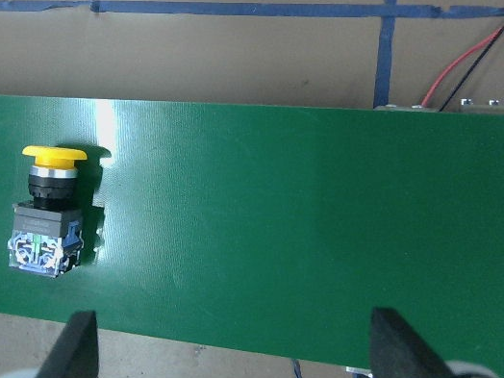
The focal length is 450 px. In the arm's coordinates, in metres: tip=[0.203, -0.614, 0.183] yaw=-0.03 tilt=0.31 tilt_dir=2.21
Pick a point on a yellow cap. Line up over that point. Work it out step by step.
Yellow cap: at (49, 158)
Where the gripper would land: (256, 276)
Error right in the picture ~ -0.127 m
Error up in the picture ~ 0.076 m
Picture right, in the arm's axes = (cos(yaw), sin(yaw)) = (cos(-0.03), sin(-0.03)) = (1.000, -0.030)
Picture up, in the arm's axes = (-sin(yaw), cos(yaw)) = (0.030, 1.000)
Move = error right * picture right + error up * picture up = -0.127 * (1.000, -0.030) + 0.076 * (0.030, 1.000) = (-0.125, 0.080) m
New position = tip + move = (0.203, -0.614) + (-0.125, 0.080) = (0.078, -0.534) m
Length of the move = sqrt((-0.125)**2 + 0.080**2) = 0.148 m
Lined up already (within 0.02 m)? 0.148 >= 0.02, so no
